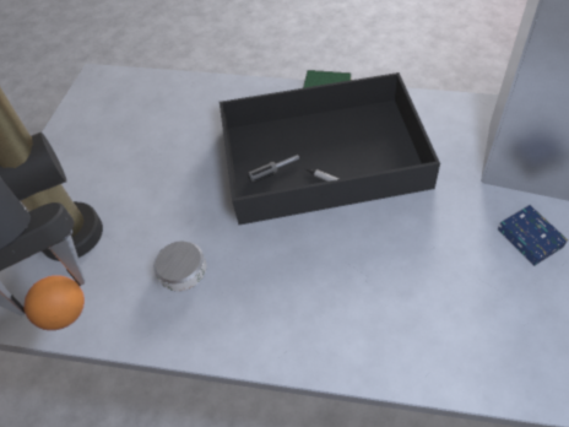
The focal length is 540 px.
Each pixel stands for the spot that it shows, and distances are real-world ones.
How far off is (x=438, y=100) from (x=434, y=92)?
0.081ft

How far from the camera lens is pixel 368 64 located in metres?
2.235

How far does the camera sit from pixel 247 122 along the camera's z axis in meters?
1.148

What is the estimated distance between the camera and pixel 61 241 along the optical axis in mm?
624

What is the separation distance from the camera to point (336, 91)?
1.117 meters

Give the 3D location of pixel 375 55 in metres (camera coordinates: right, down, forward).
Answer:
(0.392, -0.677, 2.264)

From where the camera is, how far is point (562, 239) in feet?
2.947

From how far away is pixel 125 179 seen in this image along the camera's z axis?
3.599 feet

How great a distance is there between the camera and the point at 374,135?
3.631 ft

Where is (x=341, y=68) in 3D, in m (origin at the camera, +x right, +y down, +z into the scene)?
(0.241, -0.614, 2.235)

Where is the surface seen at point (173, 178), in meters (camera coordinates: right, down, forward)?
(-0.220, -0.071, 1.088)

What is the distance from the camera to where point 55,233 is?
0.604 metres

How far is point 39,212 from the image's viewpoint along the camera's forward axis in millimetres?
621
